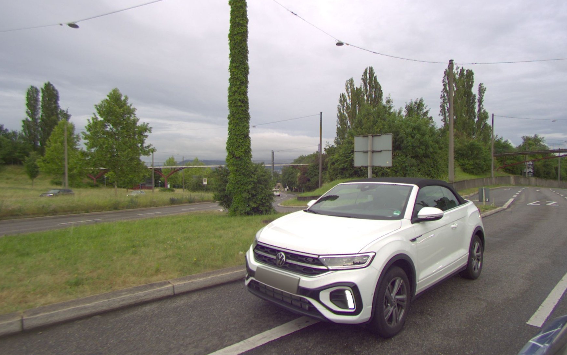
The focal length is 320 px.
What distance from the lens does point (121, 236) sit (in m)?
8.47

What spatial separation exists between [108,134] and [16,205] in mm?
14589

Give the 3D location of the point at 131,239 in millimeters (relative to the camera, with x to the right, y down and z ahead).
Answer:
(-3631, 1425, 7668)

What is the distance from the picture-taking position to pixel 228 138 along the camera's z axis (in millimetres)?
15959

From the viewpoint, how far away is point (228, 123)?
16.0m

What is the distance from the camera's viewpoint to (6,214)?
17464mm

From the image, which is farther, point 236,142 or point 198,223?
point 236,142

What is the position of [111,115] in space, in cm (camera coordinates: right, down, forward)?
(-1597, -558, 2994)

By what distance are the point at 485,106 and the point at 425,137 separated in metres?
54.9

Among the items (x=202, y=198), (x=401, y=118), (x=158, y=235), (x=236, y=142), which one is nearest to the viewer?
(x=158, y=235)

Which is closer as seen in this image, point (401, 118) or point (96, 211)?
point (96, 211)

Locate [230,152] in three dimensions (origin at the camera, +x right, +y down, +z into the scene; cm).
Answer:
(-266, -118, 1606)

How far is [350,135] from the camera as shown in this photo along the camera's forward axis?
39990 mm

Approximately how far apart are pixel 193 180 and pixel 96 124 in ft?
91.3

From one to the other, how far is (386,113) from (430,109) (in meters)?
5.08

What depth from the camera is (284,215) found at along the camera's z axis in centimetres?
415

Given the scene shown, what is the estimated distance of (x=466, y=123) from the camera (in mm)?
79400

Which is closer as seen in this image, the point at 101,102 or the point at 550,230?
the point at 550,230

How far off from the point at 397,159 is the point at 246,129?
2306 cm

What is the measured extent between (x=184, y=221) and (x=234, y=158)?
4.50 m

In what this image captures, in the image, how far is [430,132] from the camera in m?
34.9

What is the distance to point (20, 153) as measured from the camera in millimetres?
77493

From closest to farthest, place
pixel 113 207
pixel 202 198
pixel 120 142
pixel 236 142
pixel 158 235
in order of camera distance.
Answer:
pixel 158 235 < pixel 236 142 < pixel 113 207 < pixel 120 142 < pixel 202 198
